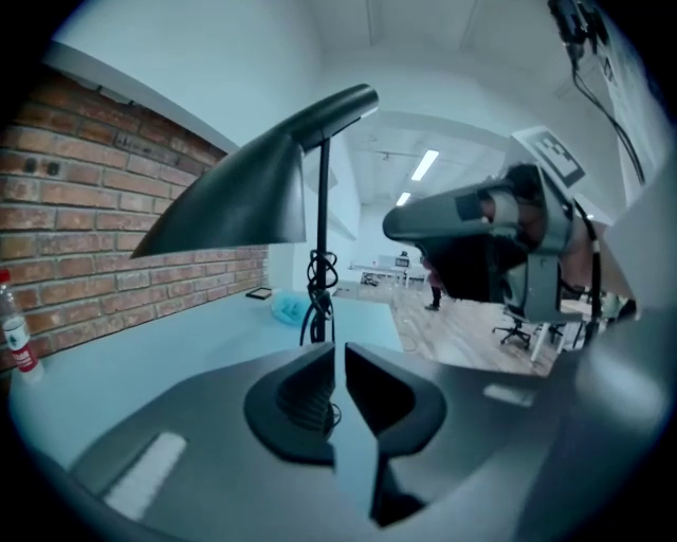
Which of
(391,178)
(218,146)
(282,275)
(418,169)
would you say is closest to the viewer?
(218,146)

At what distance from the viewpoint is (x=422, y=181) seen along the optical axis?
11.506ft

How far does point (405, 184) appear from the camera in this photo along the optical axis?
3.837 m

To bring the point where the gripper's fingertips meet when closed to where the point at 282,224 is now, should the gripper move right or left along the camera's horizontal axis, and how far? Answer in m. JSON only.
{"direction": "left", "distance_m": 0.049}

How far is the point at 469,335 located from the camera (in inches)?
74.04

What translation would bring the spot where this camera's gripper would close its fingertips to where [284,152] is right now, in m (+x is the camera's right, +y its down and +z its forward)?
(-0.055, -0.148, 0.002)

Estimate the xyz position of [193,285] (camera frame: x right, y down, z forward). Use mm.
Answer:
(-595, 74, 507)

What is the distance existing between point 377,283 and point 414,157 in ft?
11.802

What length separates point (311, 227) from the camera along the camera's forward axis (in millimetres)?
1223

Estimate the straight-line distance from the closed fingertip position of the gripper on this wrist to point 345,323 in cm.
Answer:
51.9

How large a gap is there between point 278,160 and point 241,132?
677 millimetres

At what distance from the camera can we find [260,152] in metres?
0.099

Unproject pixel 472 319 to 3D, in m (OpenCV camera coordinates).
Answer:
(2.515, 0.995, 2.449)

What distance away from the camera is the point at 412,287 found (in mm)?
4729

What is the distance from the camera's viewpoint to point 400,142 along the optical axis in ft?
7.477

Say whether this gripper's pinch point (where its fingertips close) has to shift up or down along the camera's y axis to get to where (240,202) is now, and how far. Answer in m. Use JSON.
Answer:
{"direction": "up", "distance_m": 0.095}

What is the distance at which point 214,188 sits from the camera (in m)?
0.082

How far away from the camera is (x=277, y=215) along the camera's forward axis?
10.6cm

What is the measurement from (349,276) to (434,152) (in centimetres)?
257.3

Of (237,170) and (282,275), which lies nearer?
(237,170)

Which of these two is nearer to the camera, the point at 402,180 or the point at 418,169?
the point at 418,169

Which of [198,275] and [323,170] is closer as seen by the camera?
[323,170]

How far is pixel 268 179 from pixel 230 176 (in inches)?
1.06

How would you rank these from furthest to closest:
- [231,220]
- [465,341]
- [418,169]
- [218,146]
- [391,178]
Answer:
[391,178]
[418,169]
[465,341]
[218,146]
[231,220]

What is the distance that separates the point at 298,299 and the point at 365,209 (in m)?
4.415

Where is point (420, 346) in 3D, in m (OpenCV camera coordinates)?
(0.961, 0.957, 1.680)

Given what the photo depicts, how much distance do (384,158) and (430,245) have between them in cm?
360.2
